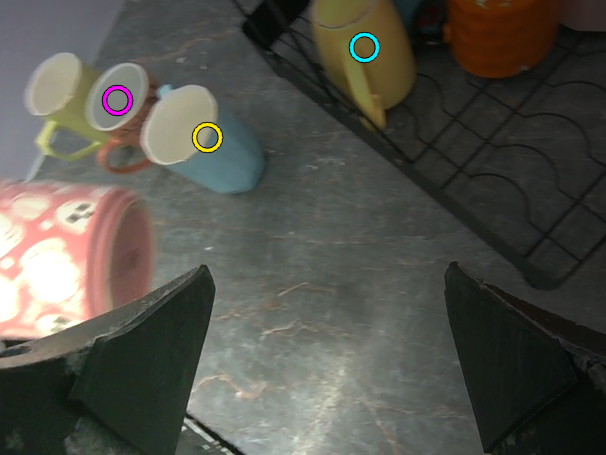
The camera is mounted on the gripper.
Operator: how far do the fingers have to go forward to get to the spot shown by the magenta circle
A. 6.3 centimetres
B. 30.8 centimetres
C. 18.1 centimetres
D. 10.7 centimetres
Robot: B
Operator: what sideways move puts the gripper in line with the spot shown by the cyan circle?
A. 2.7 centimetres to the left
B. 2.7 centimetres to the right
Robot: B
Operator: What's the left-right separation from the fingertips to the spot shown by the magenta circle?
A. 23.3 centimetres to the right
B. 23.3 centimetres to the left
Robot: B
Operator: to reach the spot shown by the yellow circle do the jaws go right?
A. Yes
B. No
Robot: B
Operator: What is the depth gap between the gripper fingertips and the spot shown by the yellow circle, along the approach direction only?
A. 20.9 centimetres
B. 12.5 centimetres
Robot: A
